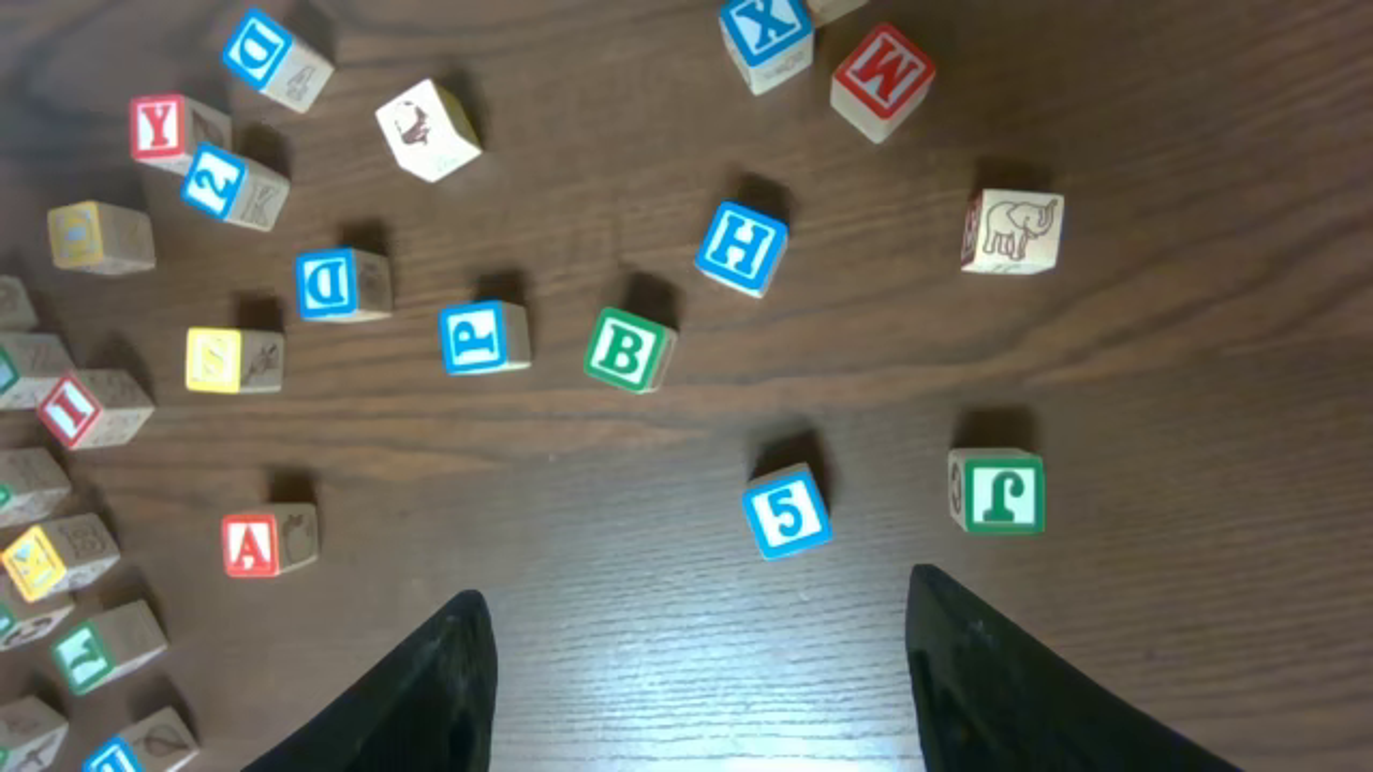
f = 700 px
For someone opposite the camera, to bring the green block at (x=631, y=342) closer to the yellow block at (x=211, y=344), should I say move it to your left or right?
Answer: right
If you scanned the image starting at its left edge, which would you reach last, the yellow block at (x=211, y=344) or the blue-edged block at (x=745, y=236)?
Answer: the blue-edged block
